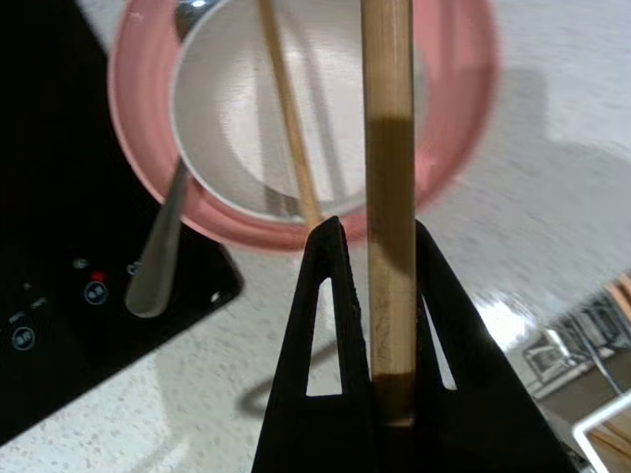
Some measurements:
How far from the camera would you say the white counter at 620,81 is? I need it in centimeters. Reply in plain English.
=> It's 26.5 cm away.
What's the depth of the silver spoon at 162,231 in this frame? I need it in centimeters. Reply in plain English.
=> Depth: 25.2 cm.
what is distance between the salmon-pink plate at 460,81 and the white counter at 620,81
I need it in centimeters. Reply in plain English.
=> Best guess: 8.4 cm.
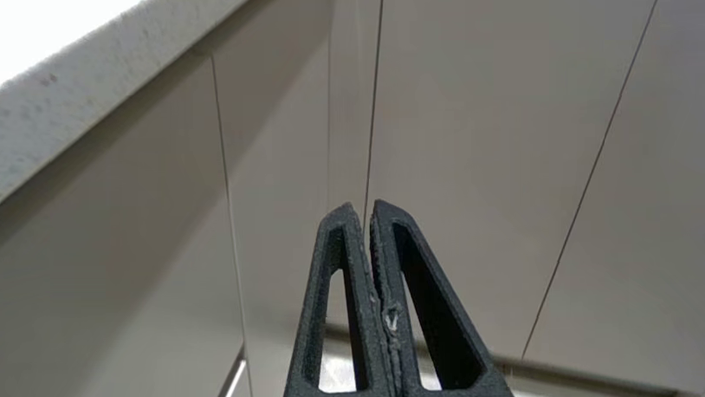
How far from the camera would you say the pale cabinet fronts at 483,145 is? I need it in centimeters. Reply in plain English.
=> It's 82.6 cm away.
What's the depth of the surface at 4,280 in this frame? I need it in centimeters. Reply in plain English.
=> Depth: 24.2 cm.
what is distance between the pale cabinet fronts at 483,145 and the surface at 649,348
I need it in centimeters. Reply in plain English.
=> Best guess: 48.9 cm.
